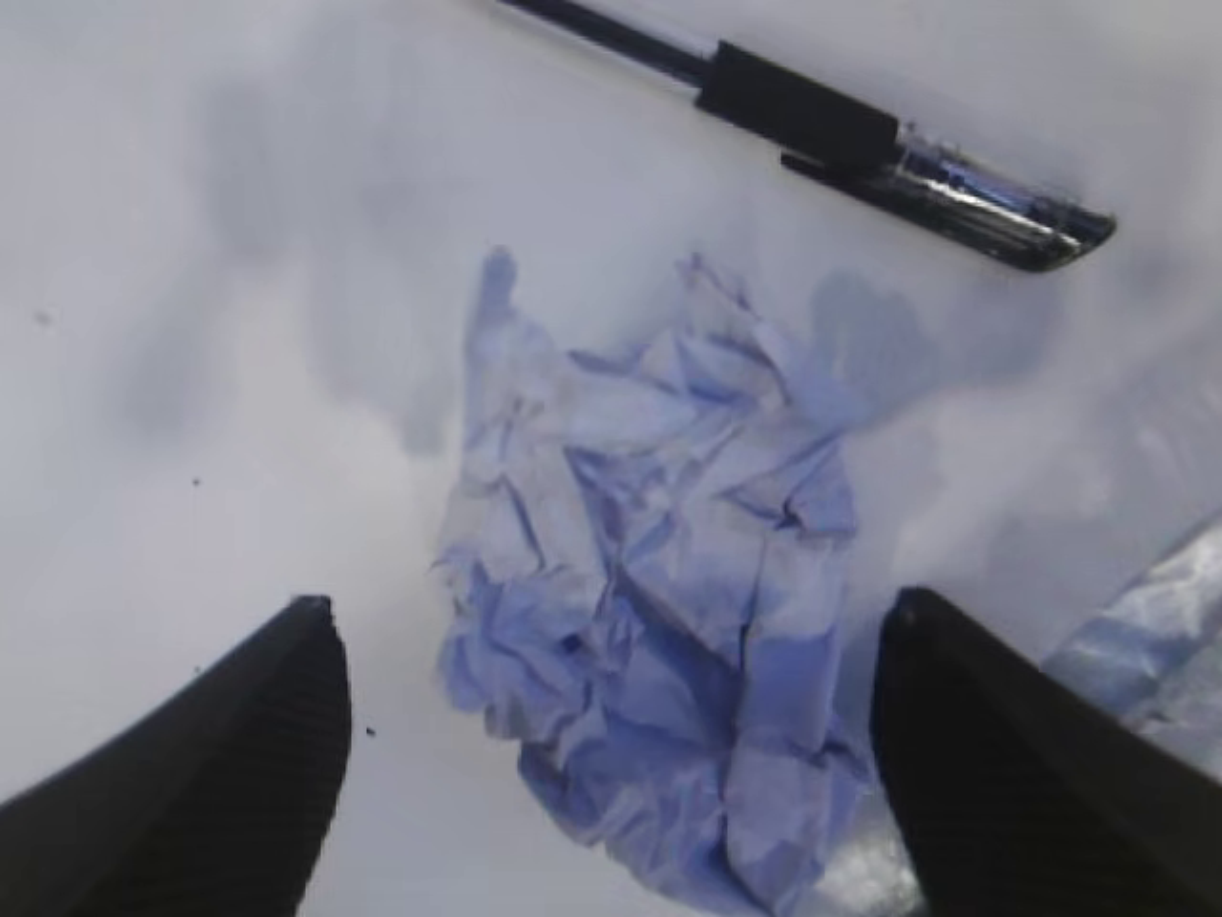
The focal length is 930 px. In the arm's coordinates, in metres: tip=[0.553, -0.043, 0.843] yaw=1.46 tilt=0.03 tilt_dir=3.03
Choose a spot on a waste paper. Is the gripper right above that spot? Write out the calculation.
Waste paper: at (652, 612)
Where the gripper would land: (606, 616)
Gap right in the picture: about 0.007 m
Gap up in the picture: about -0.004 m
Picture right, in the arm's axes = (cos(yaw), sin(yaw)) = (cos(1.46), sin(1.46)) = (0.111, 0.994)
Picture up, in the arm's axes = (-sin(yaw), cos(yaw)) = (-0.994, 0.111)
Move = gap right * picture right + gap up * picture up = 0.007 * (0.111, 0.994) + (-0.004) * (-0.994, 0.111) = (0.005, 0.007) m
Target = tip + move = (0.553, -0.043) + (0.005, 0.007) = (0.558, -0.036) m
Length of the move = sqrt(0.005^2 + 0.007^2) = 0.009 m
Lined up (within 0.02 m)? 0.009 < 0.02, so yes
